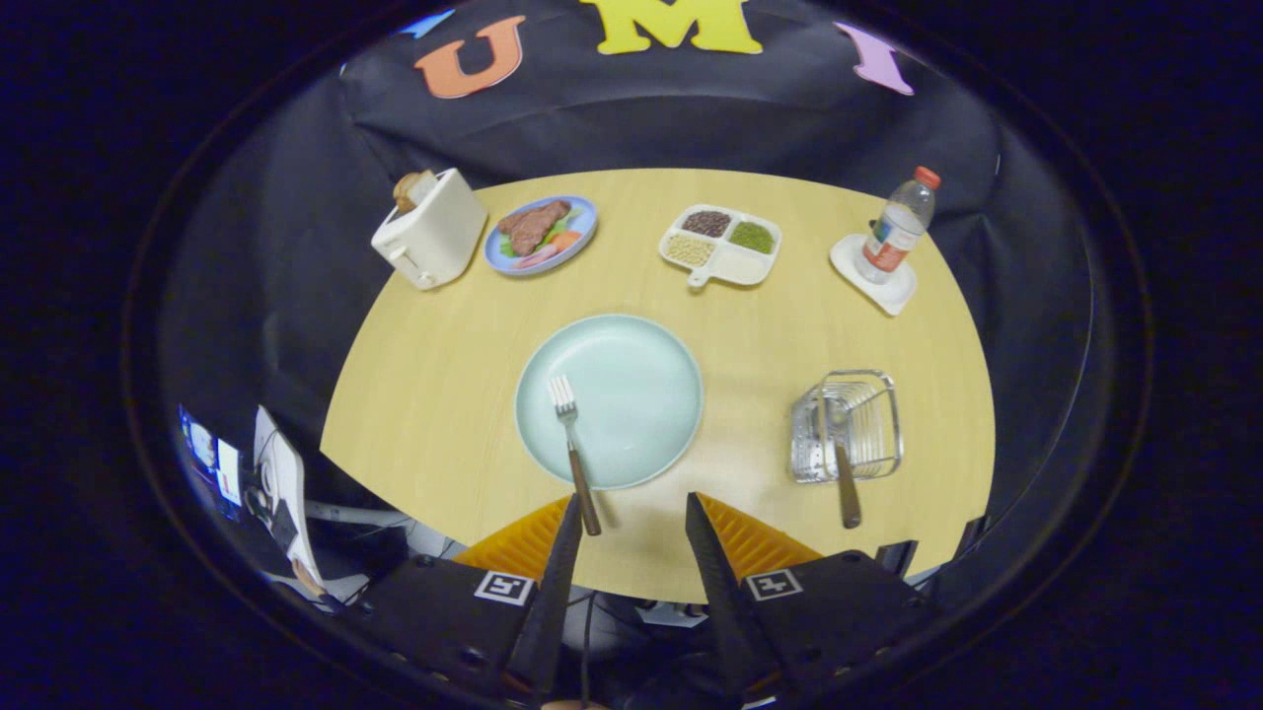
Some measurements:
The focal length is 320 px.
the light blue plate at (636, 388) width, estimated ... 20.1 centimetres
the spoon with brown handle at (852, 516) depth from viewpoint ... 14.5 centimetres
